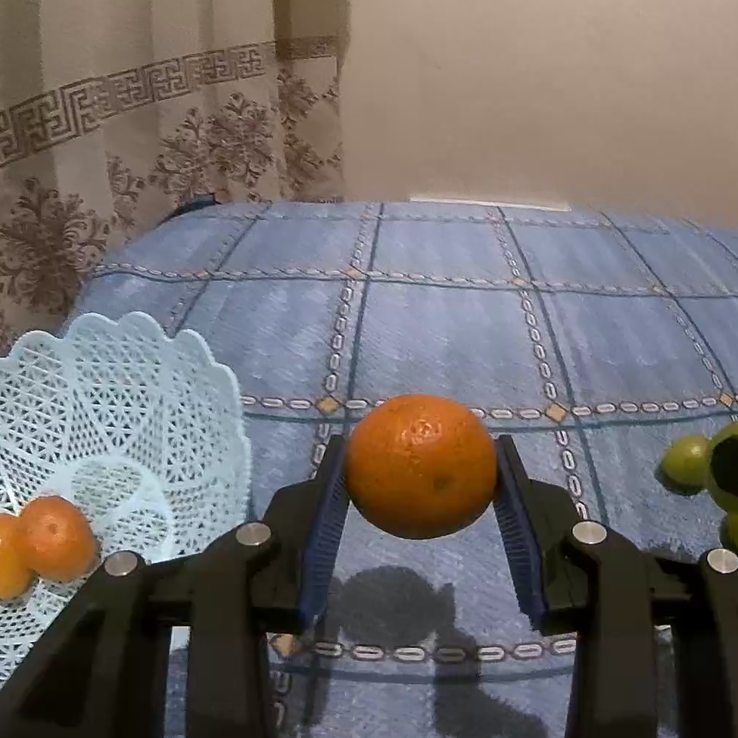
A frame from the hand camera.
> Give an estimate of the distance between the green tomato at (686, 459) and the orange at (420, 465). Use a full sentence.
The distance from the green tomato at (686, 459) to the orange at (420, 465) is 17cm.
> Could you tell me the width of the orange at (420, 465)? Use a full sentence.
Measured across, the orange at (420, 465) comes to 4cm.
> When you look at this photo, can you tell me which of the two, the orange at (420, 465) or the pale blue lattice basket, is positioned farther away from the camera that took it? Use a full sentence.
Looking at the orange at (420, 465) and the pale blue lattice basket, the one further back is the pale blue lattice basket.
